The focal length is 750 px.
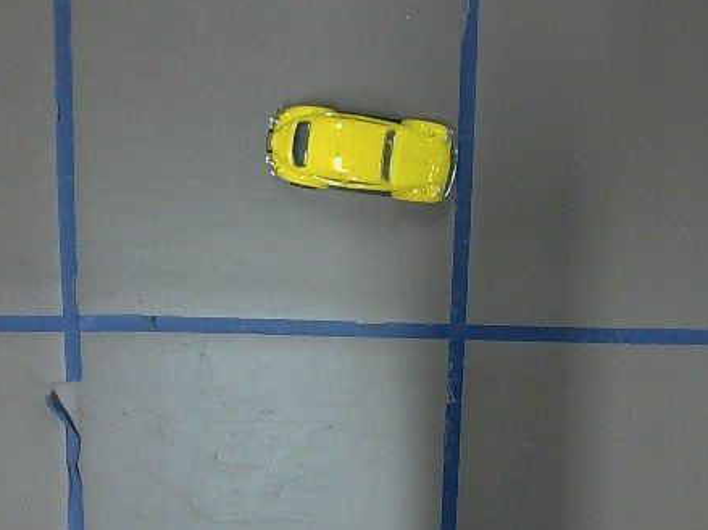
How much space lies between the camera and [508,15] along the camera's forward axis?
1.480 ft

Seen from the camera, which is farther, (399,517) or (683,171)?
(399,517)

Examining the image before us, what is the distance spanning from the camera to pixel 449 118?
0.460 m

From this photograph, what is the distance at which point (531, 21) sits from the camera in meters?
0.451

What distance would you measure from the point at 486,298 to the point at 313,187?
0.128 metres

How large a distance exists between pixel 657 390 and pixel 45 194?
403 millimetres

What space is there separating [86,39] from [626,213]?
34.4 cm

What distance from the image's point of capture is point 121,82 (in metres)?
0.466

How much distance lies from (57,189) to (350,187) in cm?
18.1

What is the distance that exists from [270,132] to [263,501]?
236 millimetres

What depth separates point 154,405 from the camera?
0.484 metres

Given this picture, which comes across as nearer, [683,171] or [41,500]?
[683,171]

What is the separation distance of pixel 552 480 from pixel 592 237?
0.528ft

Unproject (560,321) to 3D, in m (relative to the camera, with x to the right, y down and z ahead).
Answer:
(0.131, 0.036, 0.467)

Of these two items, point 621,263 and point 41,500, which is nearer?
point 621,263

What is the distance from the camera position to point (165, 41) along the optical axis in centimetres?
46.2

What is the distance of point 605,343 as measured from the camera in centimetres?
46.7

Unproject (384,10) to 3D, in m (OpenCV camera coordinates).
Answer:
(0.019, -0.153, 0.455)

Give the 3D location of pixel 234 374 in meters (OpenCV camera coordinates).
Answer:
(-0.075, 0.070, 0.480)

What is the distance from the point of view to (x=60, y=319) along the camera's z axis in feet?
1.579

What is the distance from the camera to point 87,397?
485 mm
